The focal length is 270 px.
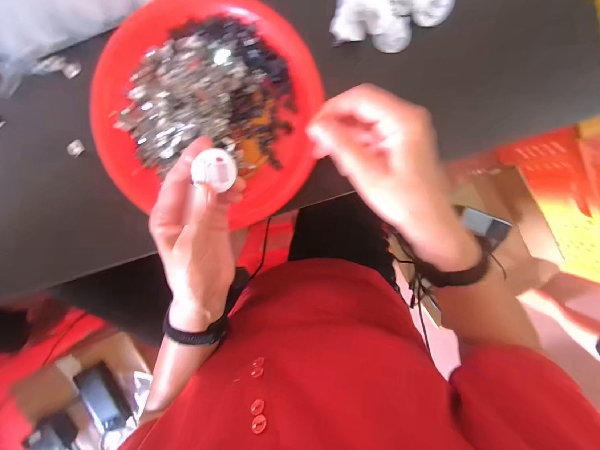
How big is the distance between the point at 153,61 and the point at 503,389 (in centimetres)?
44.5

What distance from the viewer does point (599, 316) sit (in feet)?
3.570

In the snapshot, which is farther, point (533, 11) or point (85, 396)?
point (85, 396)

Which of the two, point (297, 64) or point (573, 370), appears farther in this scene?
point (573, 370)

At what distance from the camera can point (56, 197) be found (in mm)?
442

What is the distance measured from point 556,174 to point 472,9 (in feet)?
2.252

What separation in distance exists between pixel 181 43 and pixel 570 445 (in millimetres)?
453

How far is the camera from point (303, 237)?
1.826ft

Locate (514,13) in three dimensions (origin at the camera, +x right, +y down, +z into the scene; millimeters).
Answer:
(308, -303, 382)

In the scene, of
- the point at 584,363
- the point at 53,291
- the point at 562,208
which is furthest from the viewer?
the point at 584,363

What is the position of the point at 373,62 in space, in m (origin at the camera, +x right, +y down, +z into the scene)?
(0.137, -0.302, 0.495)

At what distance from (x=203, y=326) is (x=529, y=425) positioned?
10.68 inches

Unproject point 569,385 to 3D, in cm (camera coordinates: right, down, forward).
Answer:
(21.7, 13.0, 21.5)

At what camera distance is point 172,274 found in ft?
0.748

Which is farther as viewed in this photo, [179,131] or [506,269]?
[506,269]

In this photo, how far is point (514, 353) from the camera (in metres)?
0.248

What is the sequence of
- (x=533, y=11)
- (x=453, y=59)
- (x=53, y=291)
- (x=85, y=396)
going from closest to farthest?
1. (x=53, y=291)
2. (x=533, y=11)
3. (x=453, y=59)
4. (x=85, y=396)

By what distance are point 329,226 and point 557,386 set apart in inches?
15.78

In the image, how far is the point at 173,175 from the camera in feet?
0.705

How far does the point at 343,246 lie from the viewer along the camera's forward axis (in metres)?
0.575

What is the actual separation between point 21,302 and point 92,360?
303 millimetres

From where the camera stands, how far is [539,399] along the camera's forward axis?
0.197 meters

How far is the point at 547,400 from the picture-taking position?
0.645 feet
